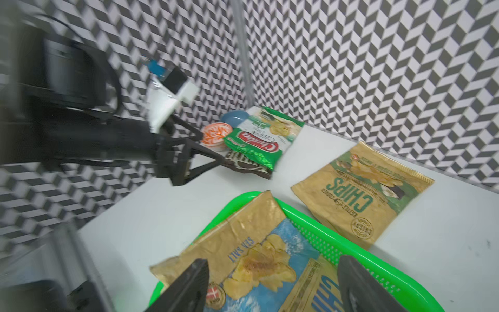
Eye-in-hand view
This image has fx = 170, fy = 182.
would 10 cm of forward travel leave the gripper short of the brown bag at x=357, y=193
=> Yes.
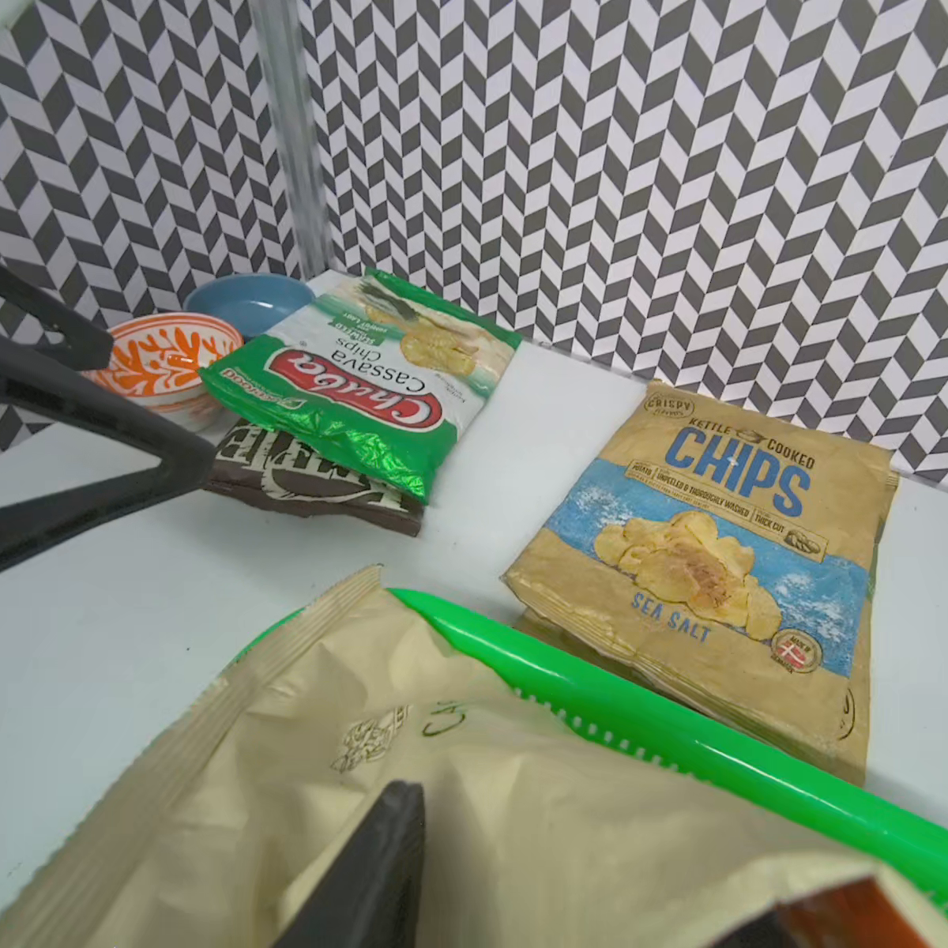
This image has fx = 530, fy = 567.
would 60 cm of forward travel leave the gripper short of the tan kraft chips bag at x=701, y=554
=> No.
